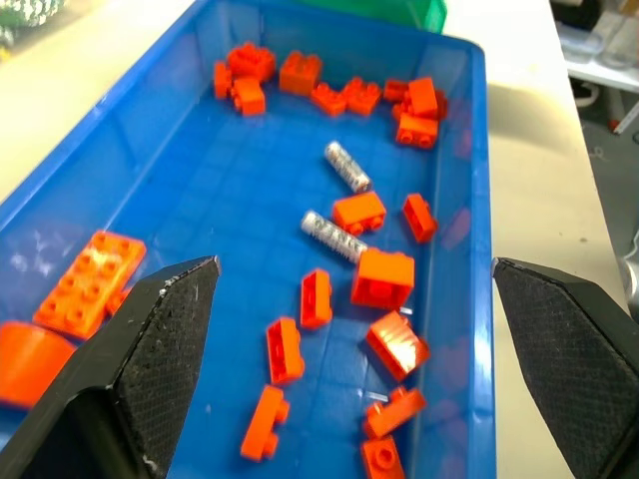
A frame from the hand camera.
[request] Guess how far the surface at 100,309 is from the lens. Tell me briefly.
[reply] Around 205 mm.
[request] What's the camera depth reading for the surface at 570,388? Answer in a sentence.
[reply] The surface at 570,388 sits about 71 mm away.
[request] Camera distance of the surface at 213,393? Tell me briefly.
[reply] Maybe 198 mm.
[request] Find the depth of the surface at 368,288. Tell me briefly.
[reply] Roughly 222 mm.
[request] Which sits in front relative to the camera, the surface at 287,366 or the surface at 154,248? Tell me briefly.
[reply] The surface at 287,366, it seems.
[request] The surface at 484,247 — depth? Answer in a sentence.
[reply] It's about 203 mm away.
